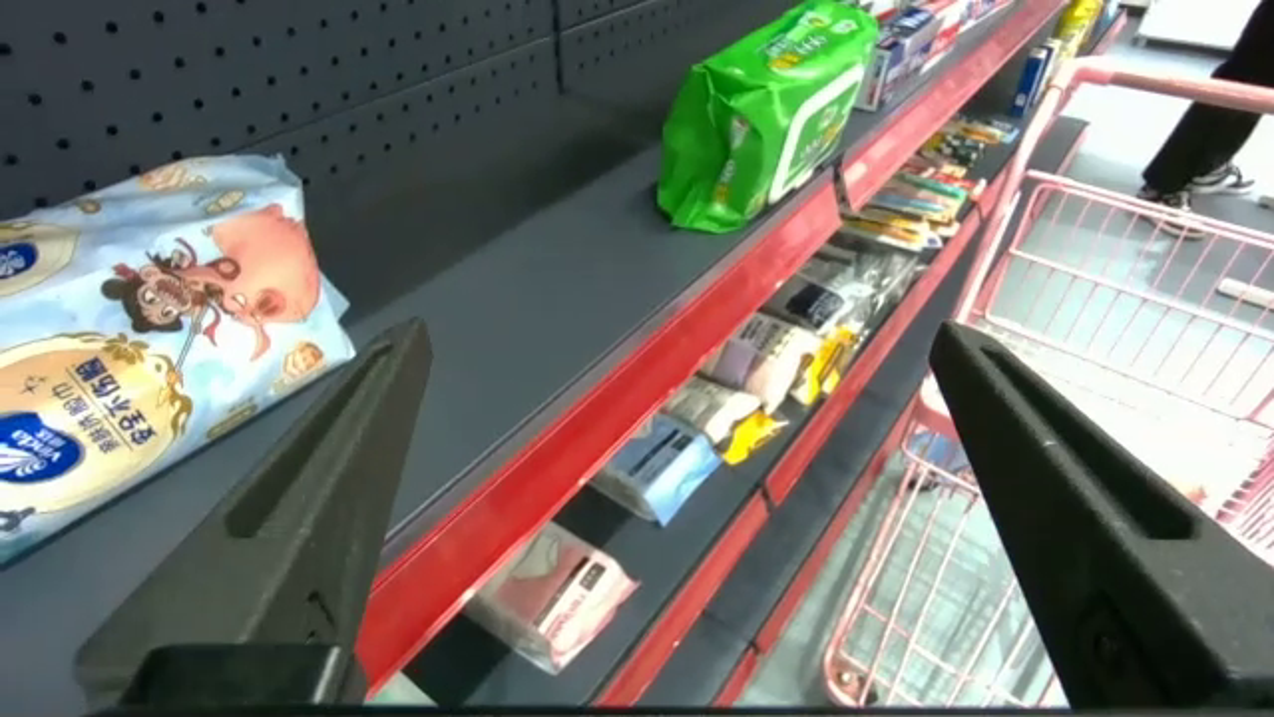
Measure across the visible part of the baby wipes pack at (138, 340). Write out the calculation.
Physical size ≈ 12.3 cm
Edges: (83, 196), (183, 457)
Apparent size = √((183 − 83)² + (457 − 196)²) = 280 px
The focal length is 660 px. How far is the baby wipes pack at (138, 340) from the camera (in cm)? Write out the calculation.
Distance from the camera = focal length × physical size / apparent size = 660 × 12.3 / 280 = 29.0 cm
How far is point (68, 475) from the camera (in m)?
0.273
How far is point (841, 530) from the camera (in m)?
1.248
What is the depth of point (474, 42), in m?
0.585
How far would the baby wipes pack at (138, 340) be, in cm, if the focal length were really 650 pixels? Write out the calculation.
Distance from the camera = focal length × physical size / apparent size = 650 × 12.3 / 280 = 28.6 cm
